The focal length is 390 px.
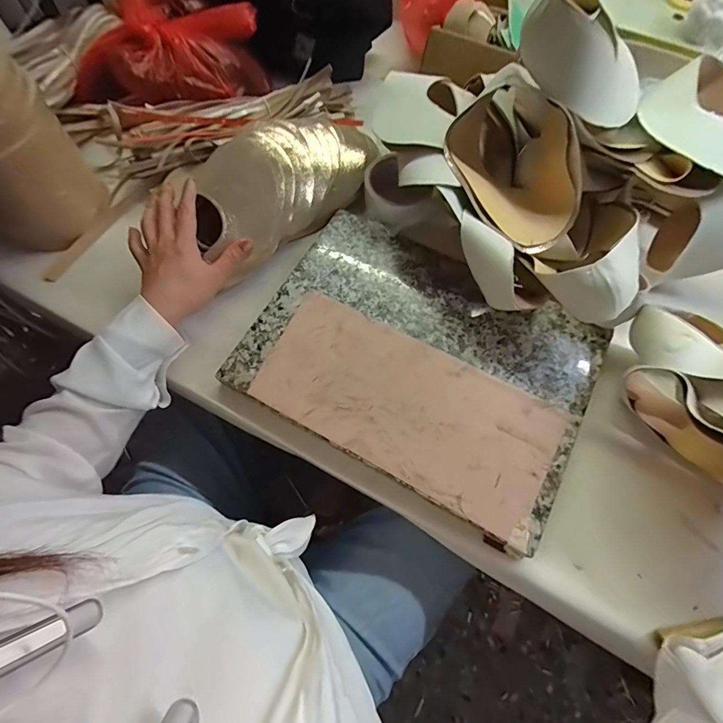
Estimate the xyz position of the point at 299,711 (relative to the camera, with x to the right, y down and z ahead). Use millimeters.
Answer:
(-33, 185, 208)

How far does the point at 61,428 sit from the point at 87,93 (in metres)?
0.557

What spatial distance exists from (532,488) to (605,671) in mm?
838

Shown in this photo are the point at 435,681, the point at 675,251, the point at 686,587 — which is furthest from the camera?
the point at 435,681

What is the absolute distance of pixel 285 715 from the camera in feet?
0.672

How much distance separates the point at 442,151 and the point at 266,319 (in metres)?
0.277

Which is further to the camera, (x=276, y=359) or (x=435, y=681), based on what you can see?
(x=435, y=681)

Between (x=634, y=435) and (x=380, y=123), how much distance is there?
1.515 ft

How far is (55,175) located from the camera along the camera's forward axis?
1.701 feet

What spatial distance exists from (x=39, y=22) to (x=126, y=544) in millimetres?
783

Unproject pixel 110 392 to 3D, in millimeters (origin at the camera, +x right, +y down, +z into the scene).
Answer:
(-255, 31, 400)

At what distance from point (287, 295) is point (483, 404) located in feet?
0.872

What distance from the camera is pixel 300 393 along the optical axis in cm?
43.7

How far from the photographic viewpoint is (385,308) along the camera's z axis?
0.478m

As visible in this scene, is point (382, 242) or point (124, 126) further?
point (124, 126)

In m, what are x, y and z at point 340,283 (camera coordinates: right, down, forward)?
(-0.026, -0.098, 0.491)

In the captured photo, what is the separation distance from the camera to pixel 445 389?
1.425 feet

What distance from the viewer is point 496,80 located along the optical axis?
394 millimetres

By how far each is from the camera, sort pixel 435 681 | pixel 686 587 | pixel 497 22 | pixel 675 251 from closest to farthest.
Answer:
1. pixel 686 587
2. pixel 675 251
3. pixel 497 22
4. pixel 435 681

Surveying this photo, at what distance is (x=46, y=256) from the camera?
559mm

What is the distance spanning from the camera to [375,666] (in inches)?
17.40

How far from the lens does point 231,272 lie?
469mm

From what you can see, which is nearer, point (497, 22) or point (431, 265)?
point (431, 265)
